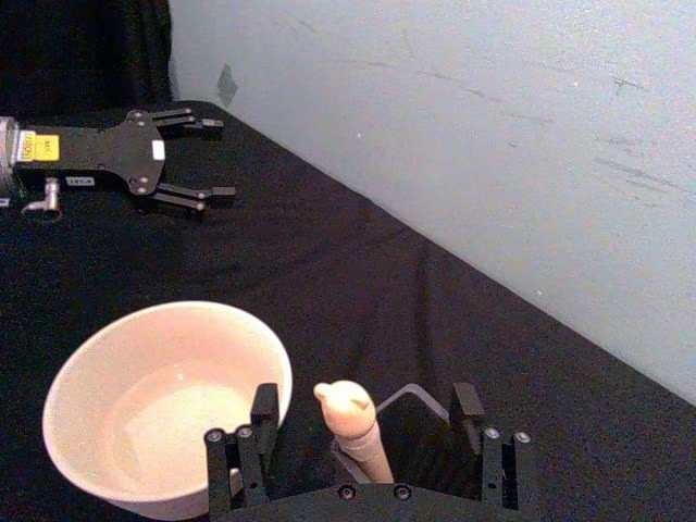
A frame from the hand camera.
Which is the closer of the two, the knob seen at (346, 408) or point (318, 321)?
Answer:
the knob seen at (346, 408)
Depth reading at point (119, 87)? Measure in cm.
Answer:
about 86.8 cm
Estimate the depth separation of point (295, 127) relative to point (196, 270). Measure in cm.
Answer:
about 22.2 cm
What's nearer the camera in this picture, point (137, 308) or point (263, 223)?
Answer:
point (137, 308)
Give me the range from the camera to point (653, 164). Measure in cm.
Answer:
about 33.2 cm
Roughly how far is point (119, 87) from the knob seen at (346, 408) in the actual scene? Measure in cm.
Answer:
about 94.9 cm
